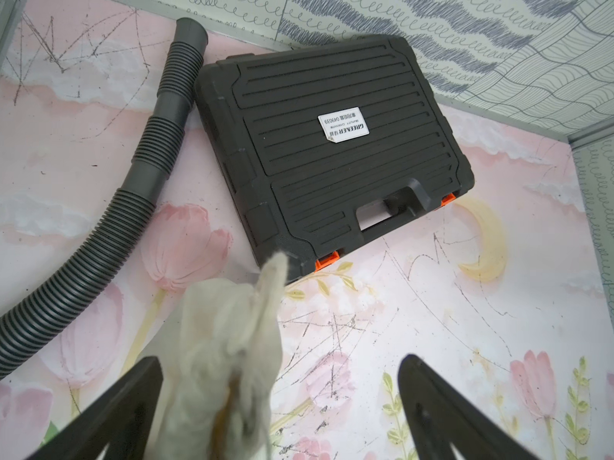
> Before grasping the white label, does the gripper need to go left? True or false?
false
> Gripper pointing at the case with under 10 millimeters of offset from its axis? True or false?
false
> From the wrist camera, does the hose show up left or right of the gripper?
Measured against the claw, the hose lies left.
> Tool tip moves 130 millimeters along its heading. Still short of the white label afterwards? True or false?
true
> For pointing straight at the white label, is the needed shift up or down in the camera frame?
Judging by the wrist camera, the tool tip reaches alignment with the white label by moving up.
